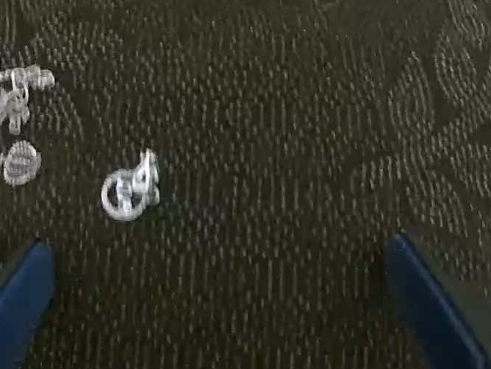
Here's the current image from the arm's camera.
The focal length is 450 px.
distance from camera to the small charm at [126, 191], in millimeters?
Estimated at 124 mm.
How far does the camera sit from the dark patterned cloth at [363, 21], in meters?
The camera is 0.150 m from the dark patterned cloth at [363, 21].
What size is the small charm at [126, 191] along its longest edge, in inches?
Approximately 0.7 in.
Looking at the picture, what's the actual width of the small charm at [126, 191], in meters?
Maybe 0.013 m.
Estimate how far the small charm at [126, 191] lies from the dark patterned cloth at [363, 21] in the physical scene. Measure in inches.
Estimated: 3.8 in.
